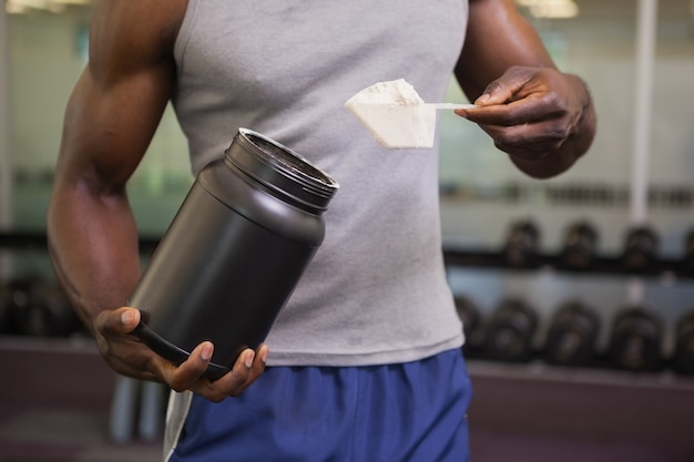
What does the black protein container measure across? 14 cm
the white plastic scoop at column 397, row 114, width 7 cm
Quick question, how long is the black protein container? 24 cm
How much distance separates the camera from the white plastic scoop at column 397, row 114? 145 cm
